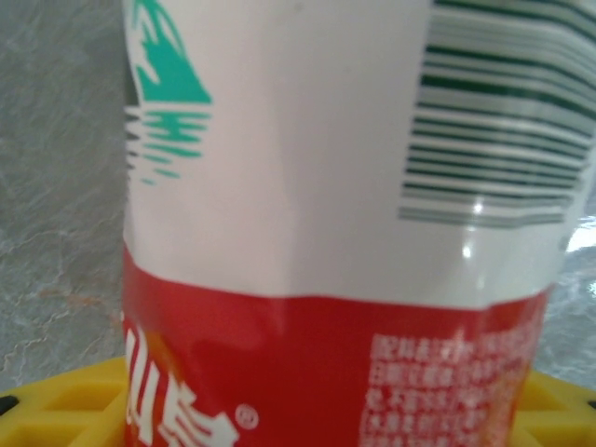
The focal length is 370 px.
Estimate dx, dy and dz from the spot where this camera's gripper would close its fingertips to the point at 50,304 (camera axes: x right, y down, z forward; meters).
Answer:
(-0.072, -0.011, 0.012)

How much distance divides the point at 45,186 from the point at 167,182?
0.234 ft

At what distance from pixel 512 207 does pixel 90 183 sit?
99mm

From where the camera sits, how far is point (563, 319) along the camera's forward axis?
0.306 feet

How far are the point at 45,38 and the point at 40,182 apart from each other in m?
0.038

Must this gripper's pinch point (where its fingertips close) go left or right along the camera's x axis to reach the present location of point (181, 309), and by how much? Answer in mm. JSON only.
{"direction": "left", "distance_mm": 17}

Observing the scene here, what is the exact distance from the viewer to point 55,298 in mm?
105

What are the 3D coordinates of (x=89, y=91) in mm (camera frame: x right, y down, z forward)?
(-53, -35, 95)

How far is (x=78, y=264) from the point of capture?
103 millimetres

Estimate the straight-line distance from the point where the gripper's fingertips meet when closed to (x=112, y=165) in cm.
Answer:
7.1

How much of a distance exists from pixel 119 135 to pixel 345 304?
8.0 cm

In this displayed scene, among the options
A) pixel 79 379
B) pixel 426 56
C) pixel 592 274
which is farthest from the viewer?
pixel 592 274

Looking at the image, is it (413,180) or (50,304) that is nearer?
(413,180)

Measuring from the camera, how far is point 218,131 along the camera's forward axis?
0.047 metres

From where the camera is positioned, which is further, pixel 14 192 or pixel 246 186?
pixel 14 192

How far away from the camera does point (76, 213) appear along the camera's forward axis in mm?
101

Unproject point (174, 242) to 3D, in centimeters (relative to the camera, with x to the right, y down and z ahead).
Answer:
(-1.6, 0.3, 5.1)

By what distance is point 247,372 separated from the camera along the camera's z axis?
0.048m

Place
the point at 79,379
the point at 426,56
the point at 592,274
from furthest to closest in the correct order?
the point at 592,274 → the point at 79,379 → the point at 426,56

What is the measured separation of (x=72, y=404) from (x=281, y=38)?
69 millimetres

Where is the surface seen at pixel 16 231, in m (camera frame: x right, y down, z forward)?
(-0.079, 0.002, 0.103)

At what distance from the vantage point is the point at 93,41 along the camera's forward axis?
93 millimetres

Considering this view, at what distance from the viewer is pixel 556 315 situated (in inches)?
3.67

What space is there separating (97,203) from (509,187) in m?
0.097

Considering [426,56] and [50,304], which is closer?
[426,56]

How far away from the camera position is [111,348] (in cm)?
10.6
